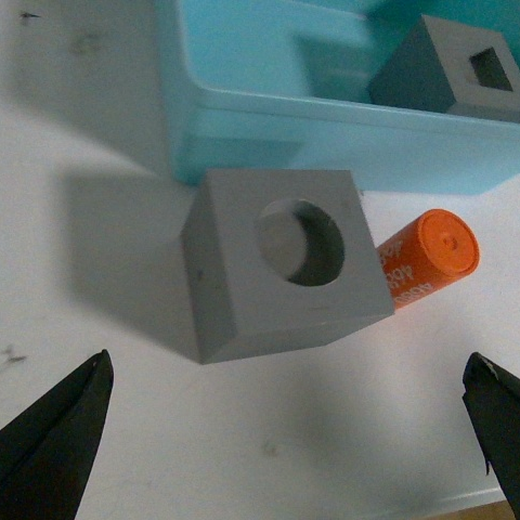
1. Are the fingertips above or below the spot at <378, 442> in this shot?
Above.
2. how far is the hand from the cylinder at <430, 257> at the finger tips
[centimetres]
About 17.4 centimetres.
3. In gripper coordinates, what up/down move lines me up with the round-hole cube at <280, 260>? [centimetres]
4.1 centimetres down.
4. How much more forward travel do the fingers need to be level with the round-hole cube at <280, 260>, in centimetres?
About 12.0 centimetres.
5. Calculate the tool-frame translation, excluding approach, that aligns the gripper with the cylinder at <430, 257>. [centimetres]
9.9 centimetres right; 4.8 centimetres down.
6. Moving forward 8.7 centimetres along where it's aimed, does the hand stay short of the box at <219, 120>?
Yes.
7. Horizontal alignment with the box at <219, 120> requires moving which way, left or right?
Left.
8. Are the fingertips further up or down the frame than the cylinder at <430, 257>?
Down.
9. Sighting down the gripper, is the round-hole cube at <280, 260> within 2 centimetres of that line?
No.
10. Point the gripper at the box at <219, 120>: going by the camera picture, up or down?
Up.
